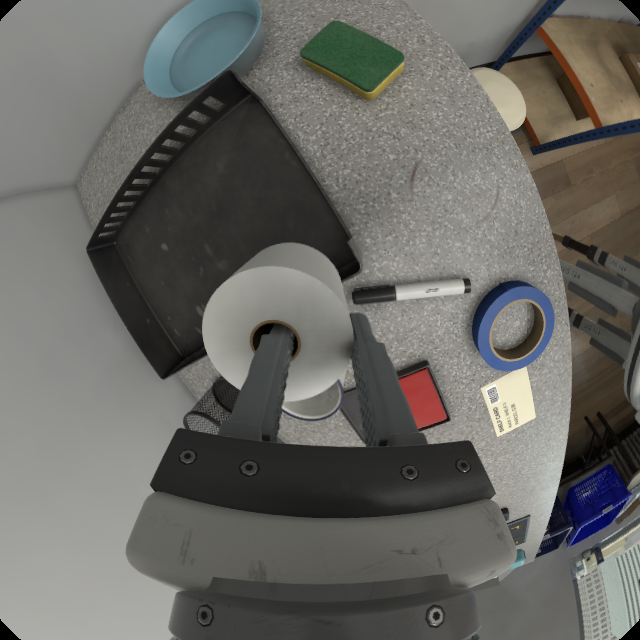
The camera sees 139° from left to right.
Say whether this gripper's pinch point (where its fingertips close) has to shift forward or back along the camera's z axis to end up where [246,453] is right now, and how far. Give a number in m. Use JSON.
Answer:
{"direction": "back", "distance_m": 0.113}

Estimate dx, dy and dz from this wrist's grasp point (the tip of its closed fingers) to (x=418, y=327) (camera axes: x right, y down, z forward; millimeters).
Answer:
(118, 8, 136)

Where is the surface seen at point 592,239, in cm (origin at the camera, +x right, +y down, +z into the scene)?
(145.0, -42.8, 81.6)

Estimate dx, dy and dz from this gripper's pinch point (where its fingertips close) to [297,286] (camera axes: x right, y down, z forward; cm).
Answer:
(-1.2, -1.8, -4.2)

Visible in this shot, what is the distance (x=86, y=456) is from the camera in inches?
8.90

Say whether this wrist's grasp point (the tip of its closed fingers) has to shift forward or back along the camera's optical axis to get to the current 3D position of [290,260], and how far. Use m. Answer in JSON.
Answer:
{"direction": "back", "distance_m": 0.031}

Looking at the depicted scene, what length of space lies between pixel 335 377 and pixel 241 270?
0.258ft

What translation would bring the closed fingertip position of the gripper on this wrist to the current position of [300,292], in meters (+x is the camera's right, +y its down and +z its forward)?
(-0.011, -0.015, -0.041)

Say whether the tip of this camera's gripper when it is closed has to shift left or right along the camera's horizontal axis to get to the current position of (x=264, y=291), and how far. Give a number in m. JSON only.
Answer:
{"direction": "left", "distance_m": 0.029}

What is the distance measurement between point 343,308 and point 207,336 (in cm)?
7.6

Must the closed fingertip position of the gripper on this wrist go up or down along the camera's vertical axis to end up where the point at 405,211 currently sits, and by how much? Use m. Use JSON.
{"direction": "up", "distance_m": 0.117}

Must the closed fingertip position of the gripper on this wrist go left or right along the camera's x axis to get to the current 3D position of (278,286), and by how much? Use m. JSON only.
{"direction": "left", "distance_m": 0.021}

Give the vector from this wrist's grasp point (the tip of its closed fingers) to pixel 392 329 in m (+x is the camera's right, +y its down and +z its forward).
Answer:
(0.087, 0.010, 0.144)

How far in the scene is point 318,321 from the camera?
0.440ft

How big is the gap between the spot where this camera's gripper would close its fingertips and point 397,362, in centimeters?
19.6

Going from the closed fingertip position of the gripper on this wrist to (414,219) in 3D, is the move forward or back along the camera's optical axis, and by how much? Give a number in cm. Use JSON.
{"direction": "forward", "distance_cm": 8.9}

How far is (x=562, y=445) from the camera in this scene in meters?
0.325

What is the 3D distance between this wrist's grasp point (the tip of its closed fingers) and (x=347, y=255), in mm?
141

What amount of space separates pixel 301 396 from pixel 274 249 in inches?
3.77

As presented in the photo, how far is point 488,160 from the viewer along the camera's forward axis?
209 mm
